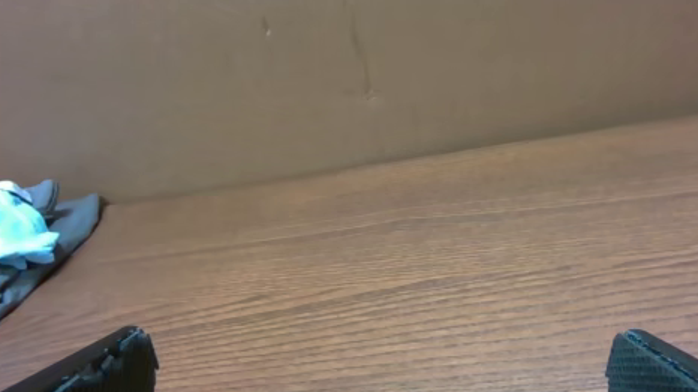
The range from the camera to the spot at pixel (x=408, y=153) is 0.641m.
The camera is separated from the spot at pixel (x=478, y=193) by 0.513m.
Of the pair the spot at pixel (x=583, y=33) and the spot at pixel (x=173, y=81), the one farther out is the spot at pixel (x=173, y=81).
Looking through the camera, the spot at pixel (x=20, y=268) is about 0.576m away.
